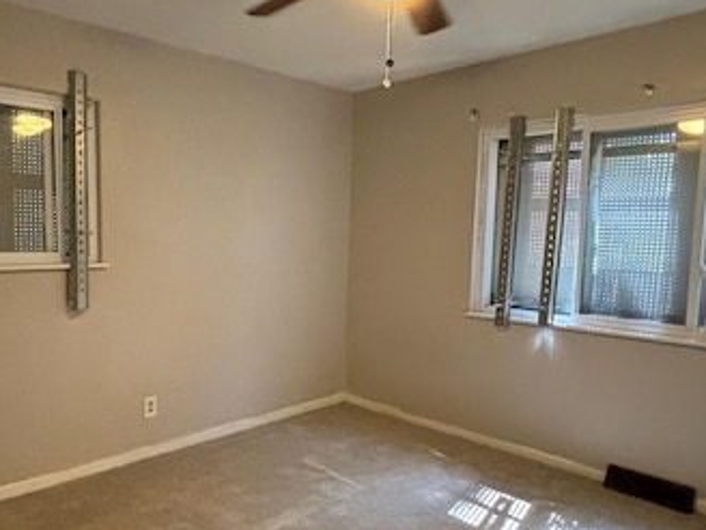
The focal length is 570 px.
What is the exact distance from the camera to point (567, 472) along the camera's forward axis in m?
3.28

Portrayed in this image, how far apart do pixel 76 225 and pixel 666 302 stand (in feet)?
9.77

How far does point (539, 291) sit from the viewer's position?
3490mm

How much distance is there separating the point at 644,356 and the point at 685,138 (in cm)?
108

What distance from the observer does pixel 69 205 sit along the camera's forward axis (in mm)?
2675

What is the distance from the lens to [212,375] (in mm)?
3447

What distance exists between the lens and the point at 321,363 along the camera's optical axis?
4.22 m

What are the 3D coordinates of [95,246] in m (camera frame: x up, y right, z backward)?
(0.09, -1.35, -2.82)

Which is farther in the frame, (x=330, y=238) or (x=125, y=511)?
(x=330, y=238)

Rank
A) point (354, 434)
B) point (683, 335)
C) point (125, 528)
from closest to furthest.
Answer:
1. point (125, 528)
2. point (683, 335)
3. point (354, 434)

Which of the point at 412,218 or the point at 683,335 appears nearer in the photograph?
the point at 683,335

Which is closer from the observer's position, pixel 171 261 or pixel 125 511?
pixel 125 511

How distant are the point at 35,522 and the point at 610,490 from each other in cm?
281

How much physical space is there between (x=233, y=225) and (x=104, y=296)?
0.95 m

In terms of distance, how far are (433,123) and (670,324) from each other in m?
1.77

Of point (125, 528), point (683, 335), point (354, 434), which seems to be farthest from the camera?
point (354, 434)

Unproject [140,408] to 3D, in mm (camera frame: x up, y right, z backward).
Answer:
(-817, -1215, -3067)

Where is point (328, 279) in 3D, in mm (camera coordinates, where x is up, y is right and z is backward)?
(-112, -213, -4213)

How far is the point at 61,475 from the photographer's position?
8.86 ft

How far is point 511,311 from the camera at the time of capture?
140 inches

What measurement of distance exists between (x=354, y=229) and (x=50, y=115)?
2.25 metres

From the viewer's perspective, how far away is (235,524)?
244 centimetres

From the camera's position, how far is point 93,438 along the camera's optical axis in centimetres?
285
